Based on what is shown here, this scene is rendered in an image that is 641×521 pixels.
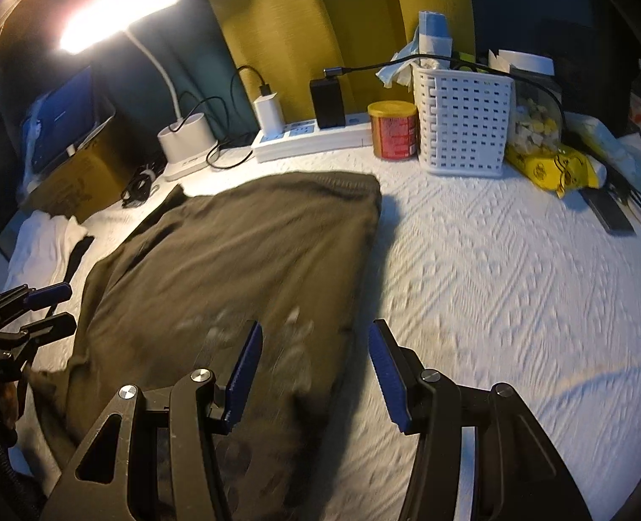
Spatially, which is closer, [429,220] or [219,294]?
[219,294]

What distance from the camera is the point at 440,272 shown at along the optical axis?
171 millimetres

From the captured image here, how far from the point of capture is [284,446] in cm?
10.8

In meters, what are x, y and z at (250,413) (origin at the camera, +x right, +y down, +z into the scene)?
(-0.039, 0.087, 0.125)

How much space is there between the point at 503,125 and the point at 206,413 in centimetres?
30.4

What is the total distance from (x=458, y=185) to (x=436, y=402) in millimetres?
230

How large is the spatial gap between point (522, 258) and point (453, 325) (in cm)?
8.8

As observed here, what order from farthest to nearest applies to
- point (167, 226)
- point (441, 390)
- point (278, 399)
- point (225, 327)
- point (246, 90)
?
point (246, 90)
point (167, 226)
point (225, 327)
point (278, 399)
point (441, 390)

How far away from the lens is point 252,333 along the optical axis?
0.101 metres

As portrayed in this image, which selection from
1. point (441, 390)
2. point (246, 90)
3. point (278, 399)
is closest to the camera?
point (441, 390)

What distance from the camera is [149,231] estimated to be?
239 mm

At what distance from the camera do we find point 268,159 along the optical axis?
1.087 feet

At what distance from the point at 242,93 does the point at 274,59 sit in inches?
3.32

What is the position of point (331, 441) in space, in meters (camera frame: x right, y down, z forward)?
(0.006, 0.096, 0.113)

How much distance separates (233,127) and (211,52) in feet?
0.466

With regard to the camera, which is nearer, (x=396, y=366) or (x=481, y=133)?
(x=396, y=366)

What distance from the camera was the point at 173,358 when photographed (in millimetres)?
142

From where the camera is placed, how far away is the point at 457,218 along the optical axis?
0.202 meters

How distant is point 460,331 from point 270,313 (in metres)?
0.120

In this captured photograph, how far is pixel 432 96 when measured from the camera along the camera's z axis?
0.189 metres

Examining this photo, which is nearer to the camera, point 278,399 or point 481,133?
point 278,399

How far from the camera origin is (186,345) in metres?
0.149

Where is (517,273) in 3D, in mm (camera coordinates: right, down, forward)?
(147, 10, 153)
